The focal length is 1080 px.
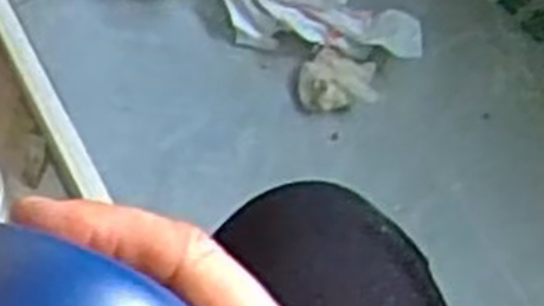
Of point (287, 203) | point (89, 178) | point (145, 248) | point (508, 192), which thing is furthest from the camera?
point (508, 192)

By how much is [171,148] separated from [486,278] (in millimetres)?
321

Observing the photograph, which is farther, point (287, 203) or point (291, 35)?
point (291, 35)

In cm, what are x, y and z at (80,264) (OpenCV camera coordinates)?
(-4.7, 2.7, 26.2)

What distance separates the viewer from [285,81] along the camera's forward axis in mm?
1097

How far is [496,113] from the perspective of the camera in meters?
1.083

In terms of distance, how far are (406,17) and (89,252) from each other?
2.864 ft

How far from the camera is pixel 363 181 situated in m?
1.066

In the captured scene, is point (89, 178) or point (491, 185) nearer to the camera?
point (89, 178)

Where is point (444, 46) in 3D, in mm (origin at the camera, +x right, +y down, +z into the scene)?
(176, -109, 1114)

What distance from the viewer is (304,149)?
3.530ft

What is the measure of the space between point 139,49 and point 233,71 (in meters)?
0.098

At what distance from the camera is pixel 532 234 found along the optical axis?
1037 mm

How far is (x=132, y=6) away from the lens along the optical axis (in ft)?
3.574

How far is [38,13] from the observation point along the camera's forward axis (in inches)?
42.11

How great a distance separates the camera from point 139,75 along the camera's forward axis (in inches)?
42.04

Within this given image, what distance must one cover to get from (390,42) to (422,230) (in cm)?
19.1

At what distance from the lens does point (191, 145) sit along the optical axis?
106.1cm

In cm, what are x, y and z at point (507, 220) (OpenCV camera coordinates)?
(22.1, 6.3, 104.0)

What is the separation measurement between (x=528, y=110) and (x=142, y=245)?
2.851 ft

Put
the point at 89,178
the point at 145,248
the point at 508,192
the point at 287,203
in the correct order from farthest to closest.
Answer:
the point at 508,192, the point at 89,178, the point at 287,203, the point at 145,248

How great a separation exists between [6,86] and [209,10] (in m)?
0.300

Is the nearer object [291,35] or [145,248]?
[145,248]
